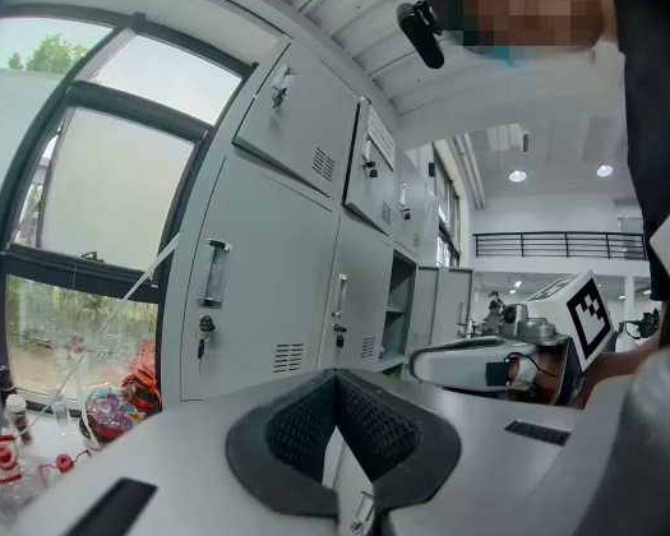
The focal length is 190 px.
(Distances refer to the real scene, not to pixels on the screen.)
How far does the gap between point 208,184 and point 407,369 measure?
0.954 meters

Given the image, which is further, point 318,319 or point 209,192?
point 318,319

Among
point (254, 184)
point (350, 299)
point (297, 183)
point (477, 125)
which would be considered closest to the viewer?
point (254, 184)

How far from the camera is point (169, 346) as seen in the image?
0.223 meters

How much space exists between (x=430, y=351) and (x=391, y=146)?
803mm

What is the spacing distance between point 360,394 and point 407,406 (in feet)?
0.078

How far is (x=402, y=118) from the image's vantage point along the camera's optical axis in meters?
1.628

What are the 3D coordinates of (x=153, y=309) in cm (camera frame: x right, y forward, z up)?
(-75.7, 61.3, -16.4)

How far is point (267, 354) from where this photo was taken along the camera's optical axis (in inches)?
13.51

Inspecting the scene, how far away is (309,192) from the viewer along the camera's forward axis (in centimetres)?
41.9

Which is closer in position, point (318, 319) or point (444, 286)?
point (318, 319)

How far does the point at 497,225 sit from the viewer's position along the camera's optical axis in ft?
16.264

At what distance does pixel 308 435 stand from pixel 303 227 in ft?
1.242

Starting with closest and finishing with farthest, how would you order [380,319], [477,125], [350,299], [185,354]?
1. [185,354]
2. [350,299]
3. [380,319]
4. [477,125]

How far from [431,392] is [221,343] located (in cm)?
32.4

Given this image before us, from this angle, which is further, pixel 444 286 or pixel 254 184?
pixel 444 286

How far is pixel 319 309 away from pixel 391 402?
378mm

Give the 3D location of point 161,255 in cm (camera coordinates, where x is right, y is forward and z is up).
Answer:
(-60.4, 53.6, 5.0)

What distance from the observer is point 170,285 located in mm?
232

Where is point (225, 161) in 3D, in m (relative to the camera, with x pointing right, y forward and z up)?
(-0.190, 0.287, 0.188)

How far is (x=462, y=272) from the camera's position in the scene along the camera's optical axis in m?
0.757

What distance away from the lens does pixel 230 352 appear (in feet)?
0.960

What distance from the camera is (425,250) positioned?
0.967 meters
